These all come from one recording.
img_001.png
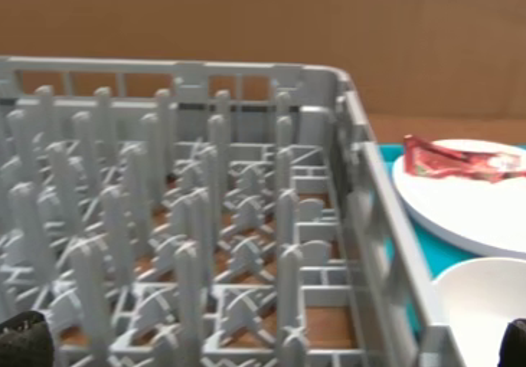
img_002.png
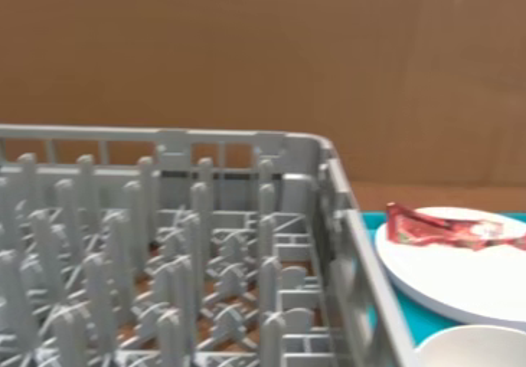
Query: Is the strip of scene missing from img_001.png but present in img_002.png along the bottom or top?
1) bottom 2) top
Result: 2) top
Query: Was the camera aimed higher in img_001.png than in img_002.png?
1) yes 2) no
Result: 2) no
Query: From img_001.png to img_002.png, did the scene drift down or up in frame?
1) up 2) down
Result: 2) down
